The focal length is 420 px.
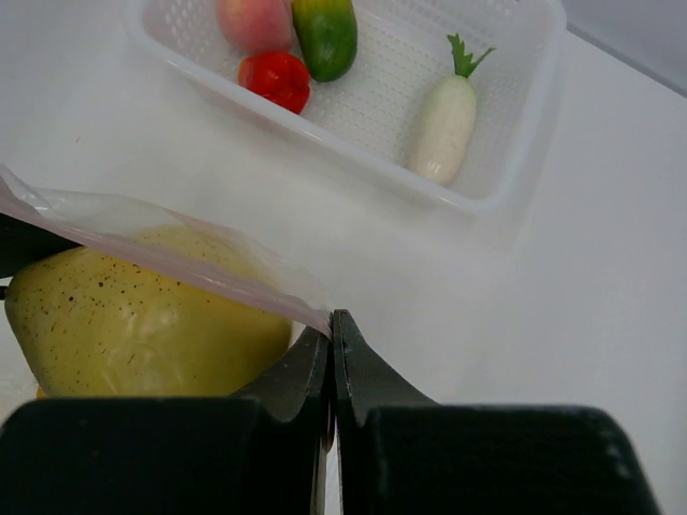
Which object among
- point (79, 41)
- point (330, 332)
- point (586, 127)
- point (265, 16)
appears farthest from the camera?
point (586, 127)

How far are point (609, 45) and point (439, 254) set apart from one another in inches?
16.38

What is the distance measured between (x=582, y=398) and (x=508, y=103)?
1.041ft

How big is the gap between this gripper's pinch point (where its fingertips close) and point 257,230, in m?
0.279

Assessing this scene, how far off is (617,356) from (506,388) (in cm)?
14.4

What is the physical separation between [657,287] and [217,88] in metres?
0.526

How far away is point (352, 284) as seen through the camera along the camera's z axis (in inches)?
16.51

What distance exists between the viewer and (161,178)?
1.324ft

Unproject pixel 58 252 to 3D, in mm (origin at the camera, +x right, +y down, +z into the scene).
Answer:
(-97, -3, 141)

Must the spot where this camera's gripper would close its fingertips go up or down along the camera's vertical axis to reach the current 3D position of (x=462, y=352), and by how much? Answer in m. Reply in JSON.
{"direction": "down", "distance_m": 0.073}

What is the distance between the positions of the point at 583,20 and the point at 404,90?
296 millimetres

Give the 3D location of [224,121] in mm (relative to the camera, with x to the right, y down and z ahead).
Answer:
(-121, -142, 428)

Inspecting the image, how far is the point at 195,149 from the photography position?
0.416 m

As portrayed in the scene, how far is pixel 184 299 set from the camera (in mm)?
119

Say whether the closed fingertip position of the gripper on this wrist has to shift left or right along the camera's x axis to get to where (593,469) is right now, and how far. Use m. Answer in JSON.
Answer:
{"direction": "right", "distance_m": 0.022}

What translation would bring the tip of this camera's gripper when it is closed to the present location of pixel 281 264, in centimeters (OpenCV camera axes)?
(-5.5, -1.7, 25.2)

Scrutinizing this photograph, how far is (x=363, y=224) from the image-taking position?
435 mm

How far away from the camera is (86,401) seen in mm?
34

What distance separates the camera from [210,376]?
12.0cm

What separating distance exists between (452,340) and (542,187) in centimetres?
21.6

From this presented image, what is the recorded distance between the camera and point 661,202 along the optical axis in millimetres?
521

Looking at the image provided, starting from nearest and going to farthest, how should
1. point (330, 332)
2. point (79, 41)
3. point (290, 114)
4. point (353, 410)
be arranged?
1. point (353, 410)
2. point (330, 332)
3. point (290, 114)
4. point (79, 41)

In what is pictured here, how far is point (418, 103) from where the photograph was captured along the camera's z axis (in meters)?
0.473

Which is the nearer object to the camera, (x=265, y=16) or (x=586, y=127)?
(x=265, y=16)

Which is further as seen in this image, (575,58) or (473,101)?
(575,58)

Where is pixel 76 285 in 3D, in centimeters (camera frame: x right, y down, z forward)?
(-7.6, 0.7, 11.9)

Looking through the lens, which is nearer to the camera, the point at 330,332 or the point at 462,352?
the point at 330,332
